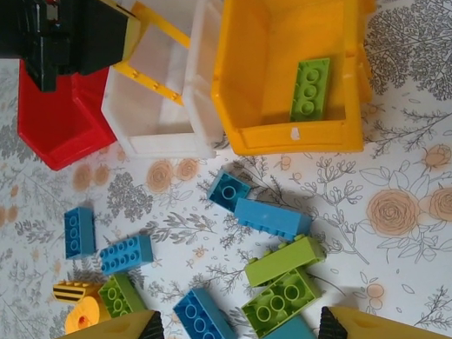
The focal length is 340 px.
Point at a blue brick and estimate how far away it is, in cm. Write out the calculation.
Pixel: (210, 332)
Opposite edges: (188, 334), (221, 312)
Size in pixels = sqrt((221 - 188)^2 + (334 - 312)^2) = 40 px
True size ≈ 3.7 cm
Distance = focal length * true size / size in pixels = 340 * 3.7 / 40 = 31.4 cm
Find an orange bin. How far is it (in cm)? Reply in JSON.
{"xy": [275, 28], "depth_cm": 36.2}
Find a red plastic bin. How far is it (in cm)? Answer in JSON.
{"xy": [63, 126], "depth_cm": 49.4}
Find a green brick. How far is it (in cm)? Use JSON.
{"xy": [313, 73], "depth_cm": 32.1}
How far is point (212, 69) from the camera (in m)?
0.33
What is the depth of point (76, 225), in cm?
43.9
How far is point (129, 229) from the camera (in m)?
0.42
